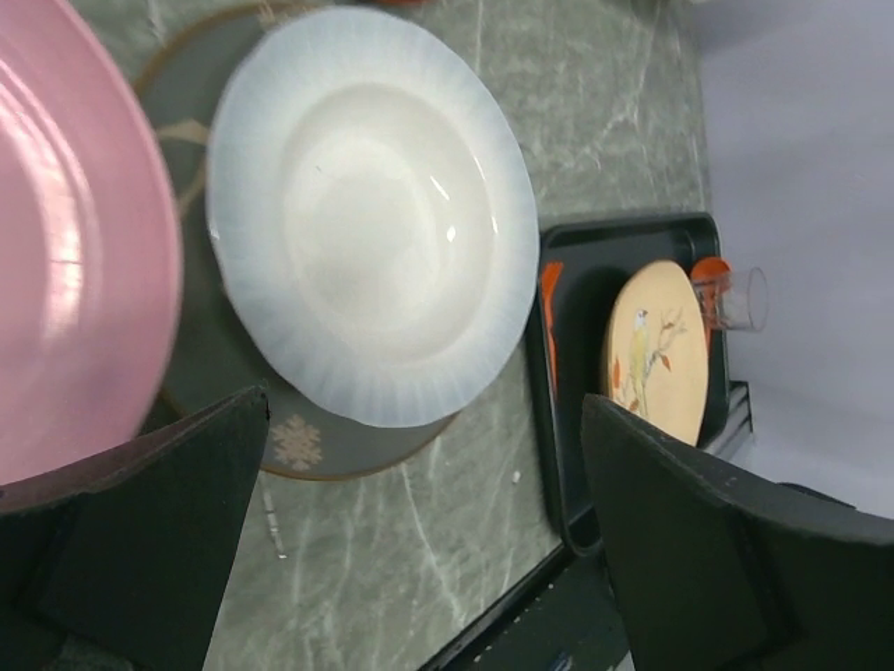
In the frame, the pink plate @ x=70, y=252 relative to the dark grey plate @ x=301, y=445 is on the left.
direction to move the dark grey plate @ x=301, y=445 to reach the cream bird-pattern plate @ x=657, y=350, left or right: right
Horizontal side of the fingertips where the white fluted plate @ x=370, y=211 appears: left
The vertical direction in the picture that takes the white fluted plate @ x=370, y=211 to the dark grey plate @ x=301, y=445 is down.
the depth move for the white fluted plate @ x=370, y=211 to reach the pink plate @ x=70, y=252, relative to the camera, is closer
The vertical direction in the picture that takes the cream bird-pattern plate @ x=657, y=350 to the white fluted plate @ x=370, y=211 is up.
